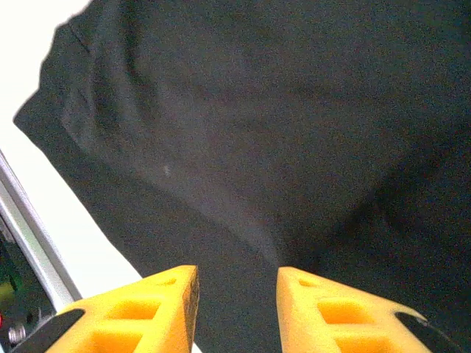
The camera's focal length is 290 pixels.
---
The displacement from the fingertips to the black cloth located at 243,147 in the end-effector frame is 3mm right, 17mm up and 76mm forward.
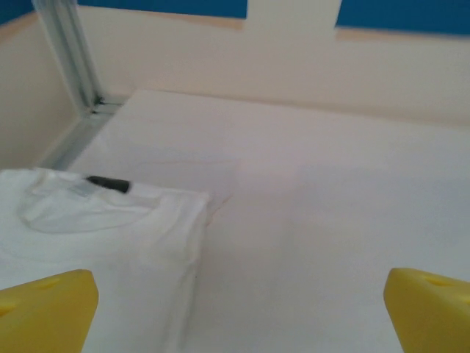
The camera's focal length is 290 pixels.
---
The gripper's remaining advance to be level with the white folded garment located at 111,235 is 122mm.
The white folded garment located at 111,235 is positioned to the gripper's left.
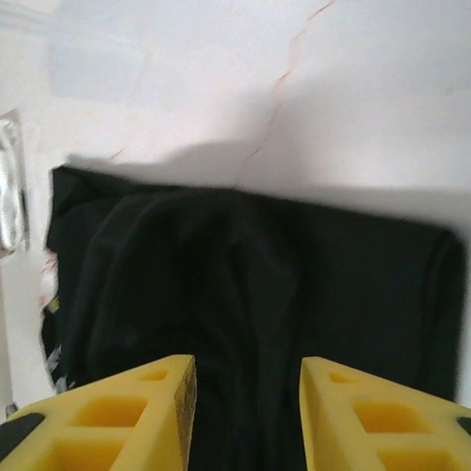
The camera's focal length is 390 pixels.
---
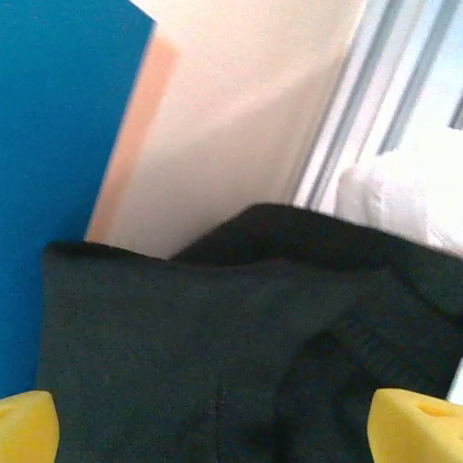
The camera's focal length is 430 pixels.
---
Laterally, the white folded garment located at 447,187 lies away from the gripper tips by 98mm right.
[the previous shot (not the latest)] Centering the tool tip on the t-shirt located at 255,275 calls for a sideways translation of 3mm right.
